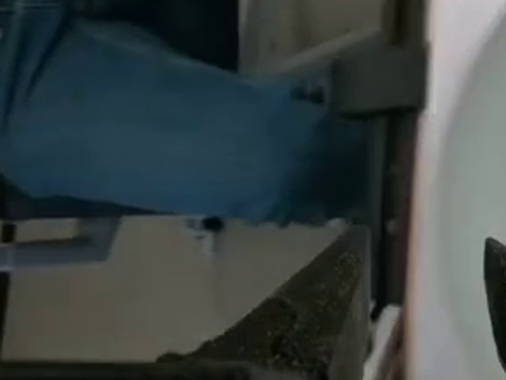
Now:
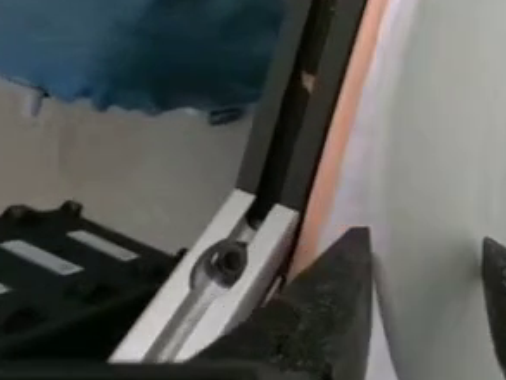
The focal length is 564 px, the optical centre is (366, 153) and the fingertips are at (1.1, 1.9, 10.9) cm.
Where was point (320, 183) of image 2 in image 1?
[409, 253]
